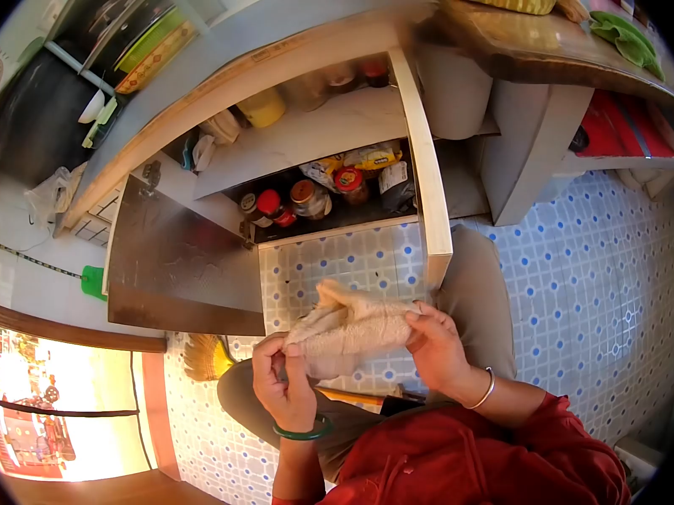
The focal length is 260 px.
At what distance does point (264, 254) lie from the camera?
1.042m

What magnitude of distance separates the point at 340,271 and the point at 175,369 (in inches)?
38.29

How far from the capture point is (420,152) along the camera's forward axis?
208mm

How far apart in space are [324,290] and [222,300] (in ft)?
1.443

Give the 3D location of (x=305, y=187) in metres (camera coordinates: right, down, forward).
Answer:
(-0.099, -0.202, 0.788)

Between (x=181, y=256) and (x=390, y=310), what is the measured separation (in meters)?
0.543

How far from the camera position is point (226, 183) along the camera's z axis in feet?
2.080

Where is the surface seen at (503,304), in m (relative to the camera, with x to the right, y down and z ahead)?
(0.248, 0.077, 0.320)

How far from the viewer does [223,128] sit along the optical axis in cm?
63.2

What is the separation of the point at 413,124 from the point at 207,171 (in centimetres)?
68.6

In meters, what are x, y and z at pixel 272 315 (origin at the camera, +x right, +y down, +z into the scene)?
(-0.244, 0.240, 0.943)

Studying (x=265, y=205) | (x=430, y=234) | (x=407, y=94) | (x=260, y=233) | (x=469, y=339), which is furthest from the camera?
(x=260, y=233)

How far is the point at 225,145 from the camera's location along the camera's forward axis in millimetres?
709

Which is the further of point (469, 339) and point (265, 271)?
point (265, 271)

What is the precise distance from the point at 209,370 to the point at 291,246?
65.4cm

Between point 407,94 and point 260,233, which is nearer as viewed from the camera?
point 407,94

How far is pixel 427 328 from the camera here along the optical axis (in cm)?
26.2

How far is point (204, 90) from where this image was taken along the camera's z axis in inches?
10.28

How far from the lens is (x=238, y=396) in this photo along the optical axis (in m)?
0.393

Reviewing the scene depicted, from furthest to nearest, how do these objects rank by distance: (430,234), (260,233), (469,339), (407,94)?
1. (260,233)
2. (469,339)
3. (407,94)
4. (430,234)

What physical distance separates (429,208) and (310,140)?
1.588ft

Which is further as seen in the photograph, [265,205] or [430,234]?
[265,205]

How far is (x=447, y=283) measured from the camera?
0.329m
